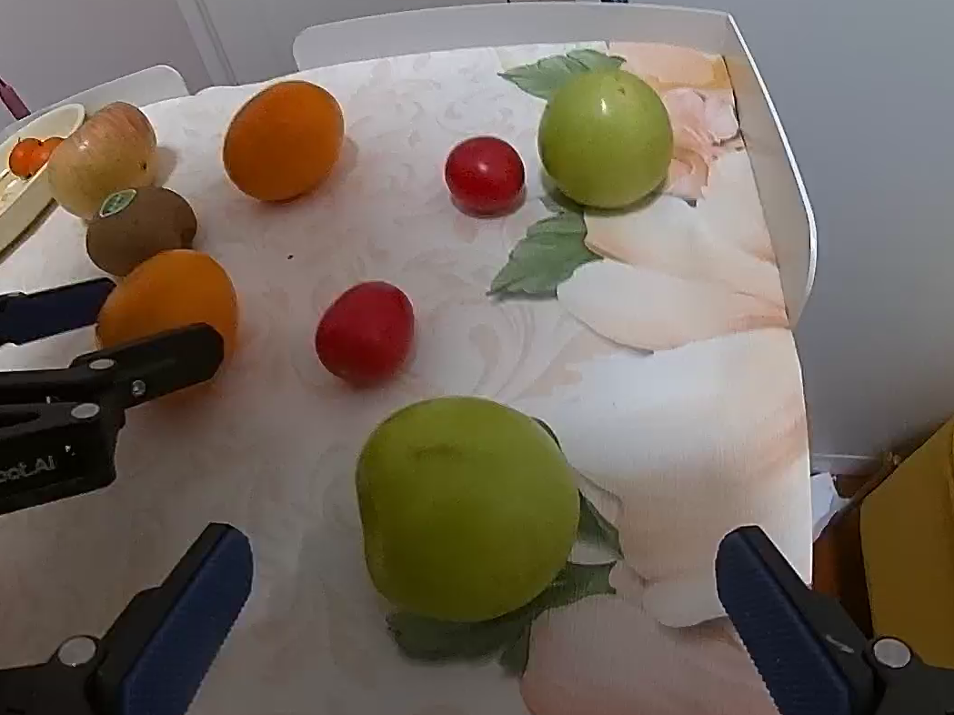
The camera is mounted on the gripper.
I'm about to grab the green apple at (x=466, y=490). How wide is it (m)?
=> Approx. 0.046 m.
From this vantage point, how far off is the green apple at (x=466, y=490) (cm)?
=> Approx. 10.4 cm.
